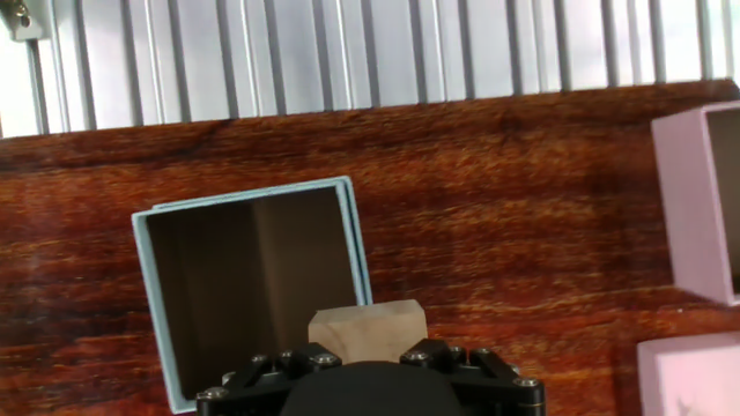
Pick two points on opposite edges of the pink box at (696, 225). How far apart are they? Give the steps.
True size: about 14.6 cm
Endpoints: (696, 109), (696, 292)
Size in pixels = 292 - 109 = 183 px
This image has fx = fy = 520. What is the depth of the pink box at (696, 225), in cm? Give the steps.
Distance from the camera = focal length * true size / size in pixels = 520 * 14.6 / 183 = 41.5 cm
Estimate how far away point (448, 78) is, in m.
0.444
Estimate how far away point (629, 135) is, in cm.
44.5
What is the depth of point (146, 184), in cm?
44.6
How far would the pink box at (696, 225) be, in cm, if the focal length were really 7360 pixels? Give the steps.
Distance from the camera = focal length * true size / size in pixels = 7360 * 14.6 / 183 = 587.2 cm
